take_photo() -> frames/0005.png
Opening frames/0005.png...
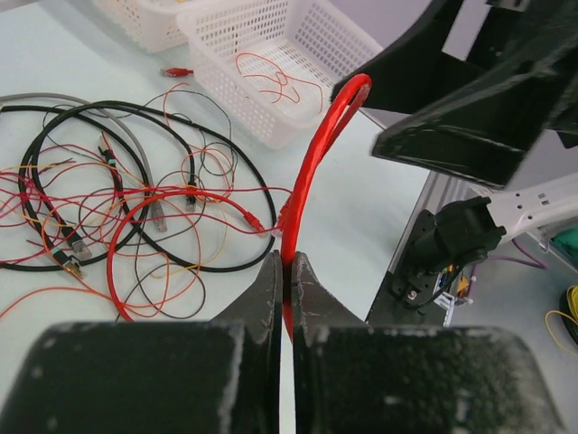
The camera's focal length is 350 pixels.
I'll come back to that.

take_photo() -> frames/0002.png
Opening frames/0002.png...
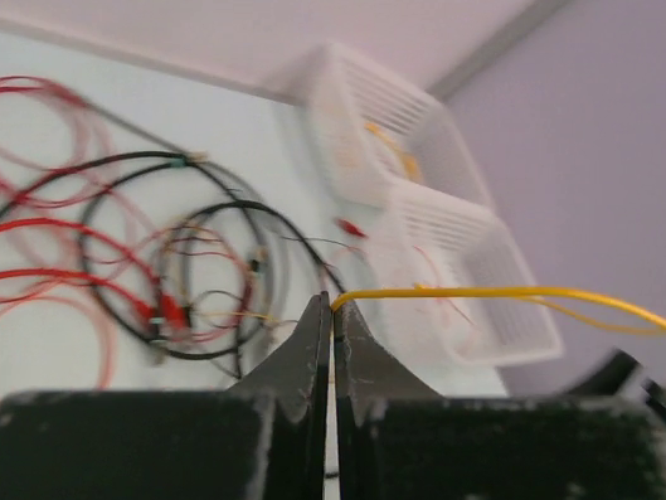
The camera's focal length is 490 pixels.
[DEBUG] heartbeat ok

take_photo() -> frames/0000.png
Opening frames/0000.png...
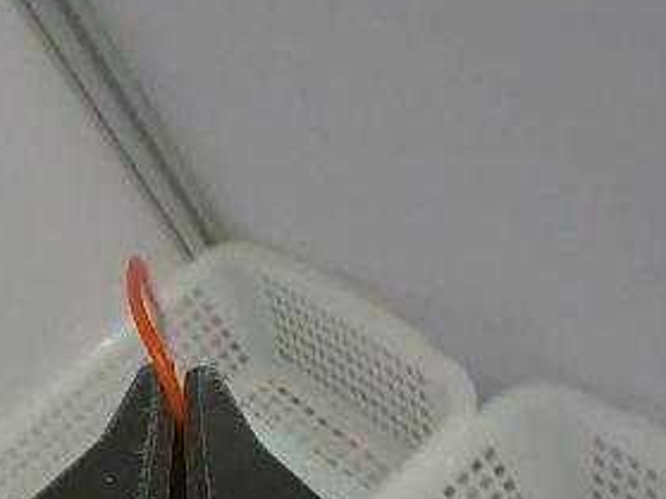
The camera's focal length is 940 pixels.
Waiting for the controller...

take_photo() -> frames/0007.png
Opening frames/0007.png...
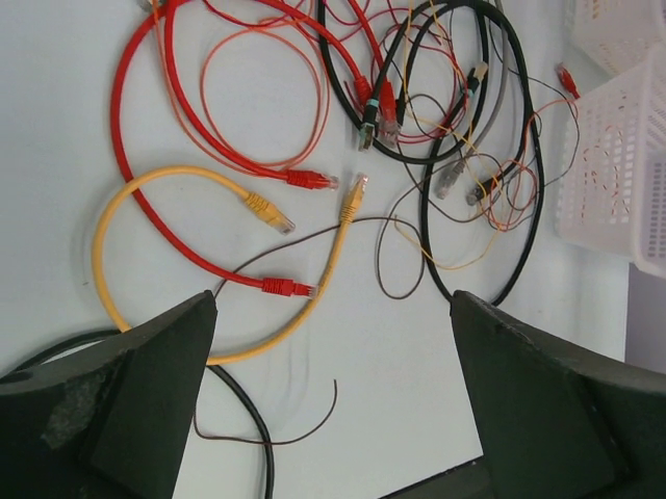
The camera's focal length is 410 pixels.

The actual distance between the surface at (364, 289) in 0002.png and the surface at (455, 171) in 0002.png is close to 0.365 m.
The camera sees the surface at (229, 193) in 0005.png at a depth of 0.516 m.
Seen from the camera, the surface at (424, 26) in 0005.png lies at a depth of 0.250 m.
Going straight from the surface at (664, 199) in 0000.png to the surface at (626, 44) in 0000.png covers 0.070 m.
